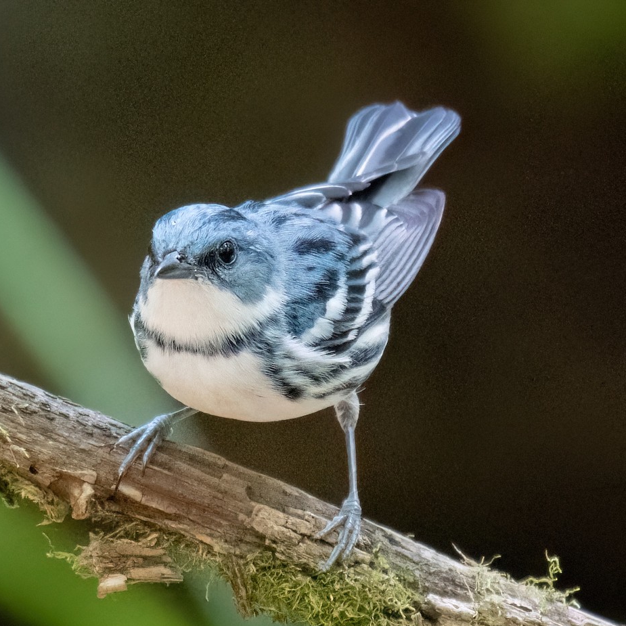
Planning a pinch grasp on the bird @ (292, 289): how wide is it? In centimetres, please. 4 centimetres
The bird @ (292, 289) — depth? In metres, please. 0.14 metres
